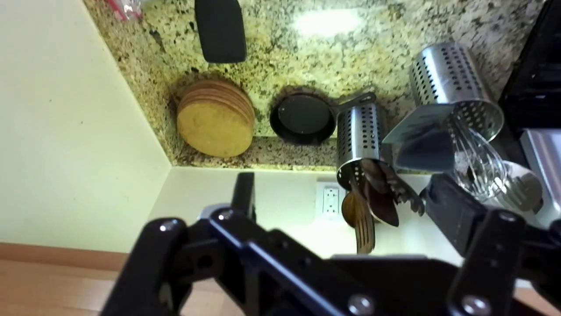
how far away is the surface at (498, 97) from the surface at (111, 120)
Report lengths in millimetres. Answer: 792mm.
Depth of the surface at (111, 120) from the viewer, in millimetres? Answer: 621mm.
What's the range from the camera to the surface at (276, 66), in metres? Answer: 0.700m.
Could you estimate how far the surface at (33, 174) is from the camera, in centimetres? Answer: 46.6cm.
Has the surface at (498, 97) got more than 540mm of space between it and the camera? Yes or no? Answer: Yes.
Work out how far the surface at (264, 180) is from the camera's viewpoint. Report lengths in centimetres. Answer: 78.2cm.
